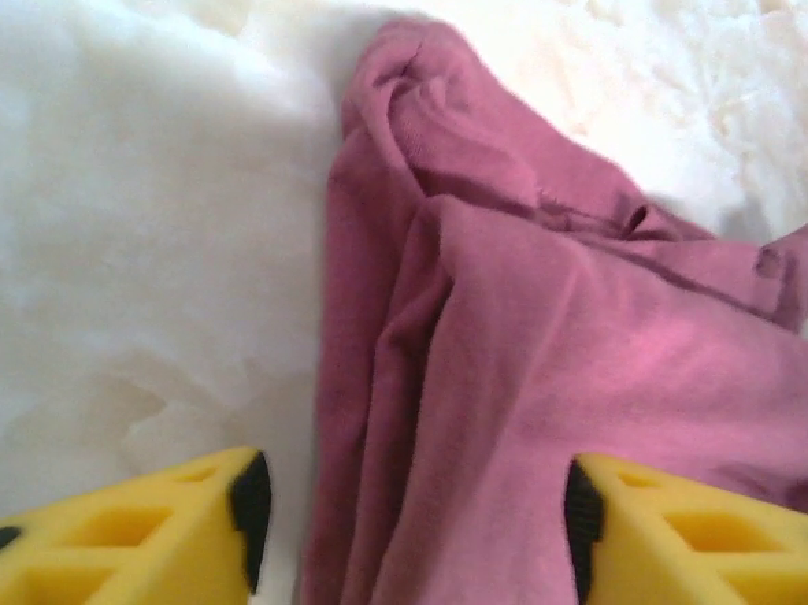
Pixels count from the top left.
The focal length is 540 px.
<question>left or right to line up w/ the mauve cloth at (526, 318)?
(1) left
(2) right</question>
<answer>(2)</answer>
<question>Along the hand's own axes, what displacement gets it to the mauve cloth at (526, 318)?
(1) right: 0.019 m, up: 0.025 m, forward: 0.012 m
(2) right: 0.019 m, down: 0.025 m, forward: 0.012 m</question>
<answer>(1)</answer>
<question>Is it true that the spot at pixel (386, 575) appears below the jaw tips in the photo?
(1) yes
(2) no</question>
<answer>(1)</answer>
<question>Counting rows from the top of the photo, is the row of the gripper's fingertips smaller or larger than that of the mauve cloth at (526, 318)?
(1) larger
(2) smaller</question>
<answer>(1)</answer>
